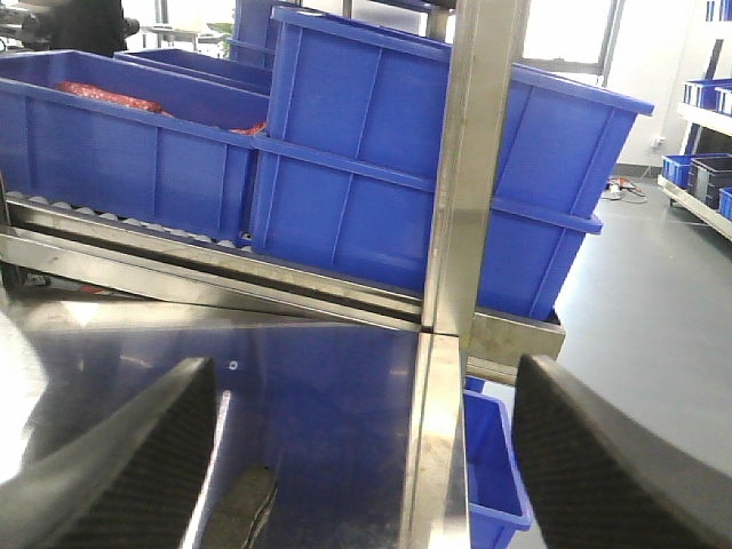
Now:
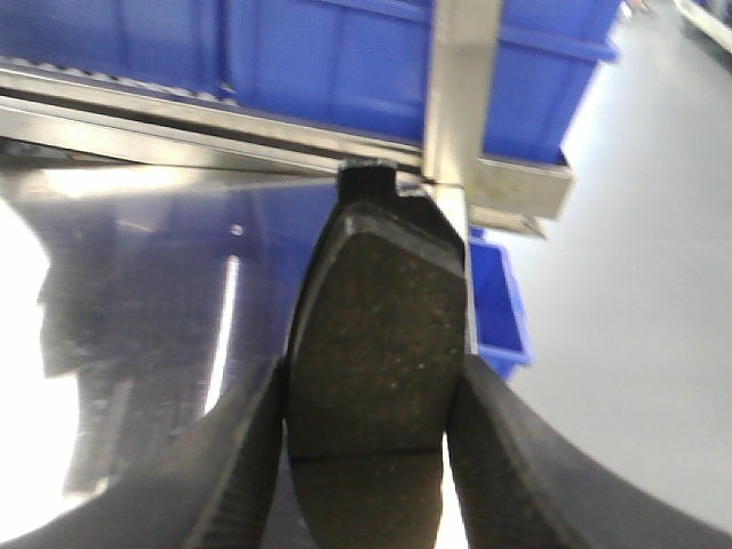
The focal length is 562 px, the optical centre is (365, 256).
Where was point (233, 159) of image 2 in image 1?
[243, 300]
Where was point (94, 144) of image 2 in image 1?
[116, 280]
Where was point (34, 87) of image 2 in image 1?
[70, 227]
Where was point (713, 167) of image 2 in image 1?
[708, 337]
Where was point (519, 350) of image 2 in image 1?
[518, 512]
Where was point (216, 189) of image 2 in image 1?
[222, 326]
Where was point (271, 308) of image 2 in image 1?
[267, 446]
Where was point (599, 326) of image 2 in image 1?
hidden
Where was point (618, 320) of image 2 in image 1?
hidden
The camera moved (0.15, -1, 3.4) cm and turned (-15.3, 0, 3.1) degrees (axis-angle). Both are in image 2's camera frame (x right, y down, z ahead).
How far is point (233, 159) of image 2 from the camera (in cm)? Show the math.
Same point in image 1: (243, 300)
Lens distortion: small
With the camera's turn undone = (243, 300) rotated by (15.3, 0, -3.1) degrees = (240, 155)
Parallax in x = 240 - 233 = 7 px, too small to triangulate
Depth by eye ≈ 69.6 cm
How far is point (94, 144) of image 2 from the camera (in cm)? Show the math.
Same point in image 1: (116, 280)
Lens distortion: small
With the camera's turn undone = (116, 280) rotated by (15.3, 0, -3.1) degrees = (108, 142)
Parallax in x = 108 - 94 = 14 px
Pixels from centre = 108 - 365 = -257 px
Depth = (focal length × move right - pixels from centre × move ahead) / parallax = (562 × 0.15 - (-257) × 3.4) / 14 = (84.3 - (-873.8)) / 14 = 958.1 / 14 = 68.4 cm
